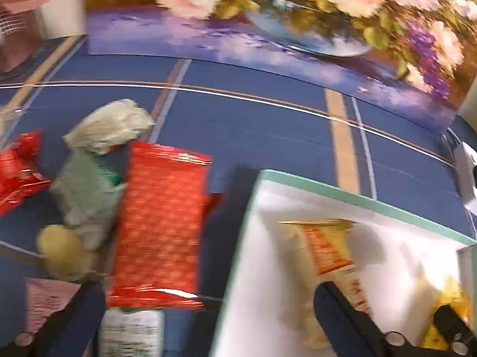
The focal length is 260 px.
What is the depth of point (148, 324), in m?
0.162
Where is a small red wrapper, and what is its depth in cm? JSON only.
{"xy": [164, 202], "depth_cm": 18.4}
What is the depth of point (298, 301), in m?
0.192
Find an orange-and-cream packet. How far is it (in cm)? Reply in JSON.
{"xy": [322, 257], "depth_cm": 17.1}
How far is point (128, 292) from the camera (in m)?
0.157
